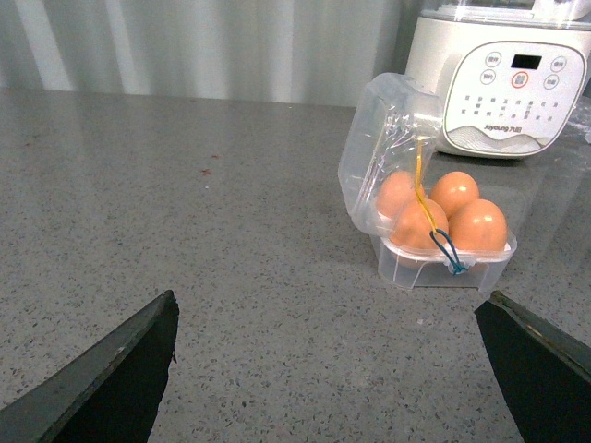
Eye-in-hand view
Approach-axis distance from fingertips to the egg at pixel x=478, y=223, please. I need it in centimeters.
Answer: 14.2 centimeters
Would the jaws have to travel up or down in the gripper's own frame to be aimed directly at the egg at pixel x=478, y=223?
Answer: down
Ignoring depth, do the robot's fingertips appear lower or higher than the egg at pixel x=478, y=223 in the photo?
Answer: lower
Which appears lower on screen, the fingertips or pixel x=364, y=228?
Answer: the fingertips
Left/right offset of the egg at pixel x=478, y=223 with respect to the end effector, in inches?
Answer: right 4.6 inches
